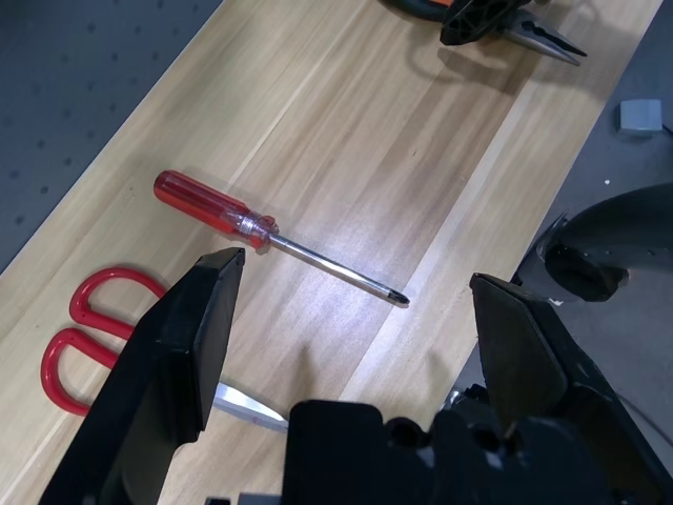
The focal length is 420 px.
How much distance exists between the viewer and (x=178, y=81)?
1.022 feet

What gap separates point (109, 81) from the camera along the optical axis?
267 millimetres

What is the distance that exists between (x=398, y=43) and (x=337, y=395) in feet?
0.788

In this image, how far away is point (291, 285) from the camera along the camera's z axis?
0.262 m

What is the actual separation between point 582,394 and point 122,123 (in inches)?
12.24

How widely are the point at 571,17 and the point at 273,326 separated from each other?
284 mm

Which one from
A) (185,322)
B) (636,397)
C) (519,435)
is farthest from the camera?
(636,397)

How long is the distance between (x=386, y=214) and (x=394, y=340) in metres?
0.078

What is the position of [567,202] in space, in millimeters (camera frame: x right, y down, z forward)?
(451, -101, 803)

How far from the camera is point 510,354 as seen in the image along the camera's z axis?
3.97 inches

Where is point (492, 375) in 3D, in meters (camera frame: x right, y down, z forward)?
(0.042, 0.032, 0.110)

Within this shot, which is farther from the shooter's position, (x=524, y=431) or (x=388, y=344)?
(x=388, y=344)

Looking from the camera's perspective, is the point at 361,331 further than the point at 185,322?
Yes

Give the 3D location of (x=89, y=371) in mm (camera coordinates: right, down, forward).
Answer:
(-161, 77, 271)

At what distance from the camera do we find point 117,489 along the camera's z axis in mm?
61

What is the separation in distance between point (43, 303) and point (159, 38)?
202 mm

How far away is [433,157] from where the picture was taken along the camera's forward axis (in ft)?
0.878

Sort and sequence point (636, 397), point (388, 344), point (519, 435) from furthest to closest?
point (636, 397), point (388, 344), point (519, 435)

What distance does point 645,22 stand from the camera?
26.9 centimetres

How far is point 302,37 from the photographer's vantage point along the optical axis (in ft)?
1.012

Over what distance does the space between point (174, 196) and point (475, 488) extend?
0.858 ft

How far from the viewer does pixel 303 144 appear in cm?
28.6

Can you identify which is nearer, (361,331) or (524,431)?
(524,431)
